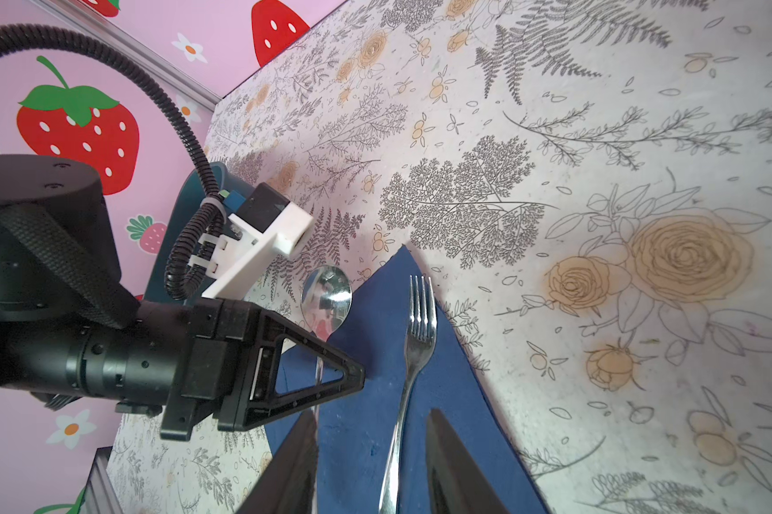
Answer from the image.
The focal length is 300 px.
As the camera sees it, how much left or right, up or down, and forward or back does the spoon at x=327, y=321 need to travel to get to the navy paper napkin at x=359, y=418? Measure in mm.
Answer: right 23 millimetres, down 66 millimetres, forward 2 millimetres
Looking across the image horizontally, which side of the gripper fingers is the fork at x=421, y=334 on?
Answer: right
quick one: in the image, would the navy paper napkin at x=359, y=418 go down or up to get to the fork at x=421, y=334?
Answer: up
